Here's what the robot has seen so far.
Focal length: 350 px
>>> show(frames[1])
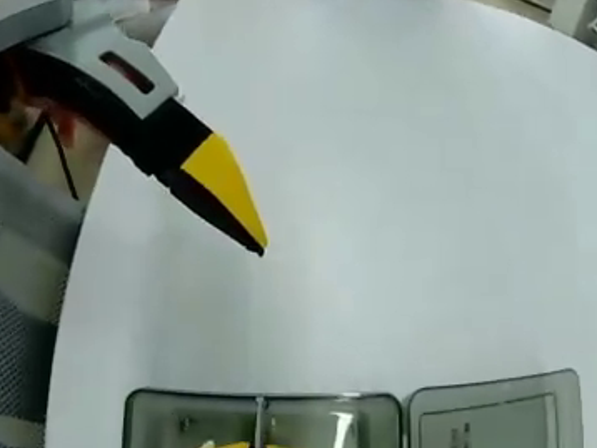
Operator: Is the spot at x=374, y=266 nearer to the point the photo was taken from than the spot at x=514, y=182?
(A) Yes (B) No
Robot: (A) Yes
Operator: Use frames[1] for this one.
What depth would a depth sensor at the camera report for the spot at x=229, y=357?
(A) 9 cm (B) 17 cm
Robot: (B) 17 cm
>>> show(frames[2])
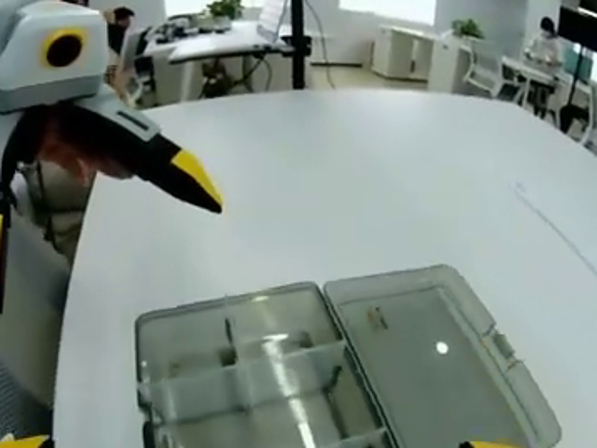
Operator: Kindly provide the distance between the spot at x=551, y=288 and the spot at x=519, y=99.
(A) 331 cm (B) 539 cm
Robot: (A) 331 cm
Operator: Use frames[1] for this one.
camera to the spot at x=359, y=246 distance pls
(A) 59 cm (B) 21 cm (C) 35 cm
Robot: (B) 21 cm
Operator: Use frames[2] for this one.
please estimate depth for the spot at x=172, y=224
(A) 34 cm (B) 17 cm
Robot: (A) 34 cm
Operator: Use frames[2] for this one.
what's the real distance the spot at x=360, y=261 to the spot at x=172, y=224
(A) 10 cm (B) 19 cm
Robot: (B) 19 cm
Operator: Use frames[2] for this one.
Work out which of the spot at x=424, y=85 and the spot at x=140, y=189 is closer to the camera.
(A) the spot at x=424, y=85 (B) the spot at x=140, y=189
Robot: (B) the spot at x=140, y=189
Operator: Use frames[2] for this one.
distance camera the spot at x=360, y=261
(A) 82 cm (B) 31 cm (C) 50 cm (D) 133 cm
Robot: (B) 31 cm
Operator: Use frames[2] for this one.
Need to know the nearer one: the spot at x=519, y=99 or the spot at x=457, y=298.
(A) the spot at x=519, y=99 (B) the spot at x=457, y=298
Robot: (B) the spot at x=457, y=298
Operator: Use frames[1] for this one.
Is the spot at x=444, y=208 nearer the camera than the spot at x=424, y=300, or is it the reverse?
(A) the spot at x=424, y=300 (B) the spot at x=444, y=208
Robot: (A) the spot at x=424, y=300
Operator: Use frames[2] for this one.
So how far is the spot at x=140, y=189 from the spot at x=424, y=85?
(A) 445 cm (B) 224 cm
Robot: (A) 445 cm
